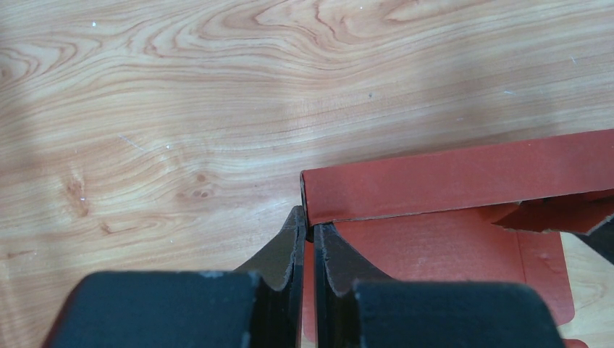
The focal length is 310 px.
Say how far the spot at (23, 153) is from the spot at (499, 16). I need it in cm. A rough figure will do. Number only.
33
Depth of the spot at (245, 64) from the viewer, in cm? A rough figure will do. Number only.
20
Find out if the spot at (23, 153) is farther than 40 cm from the camera
no
Which of these two is further from the camera: the spot at (9, 146), the spot at (499, 16)?
spot at (9, 146)
So how far away from us is the spot at (413, 239) in this picture, in cm? A rough figure will do. Number only.
19
Using depth, how far is the spot at (245, 64) from the spot at (371, 150), in cm? A rough figure will do. Number only.
10
Quick one: depth of the spot at (30, 236), in cm? A rough figure will do. Number only.
22
Where along the depth axis is the spot at (371, 150), counting from the camera, in cm? A rough figure will do. Number only.
20
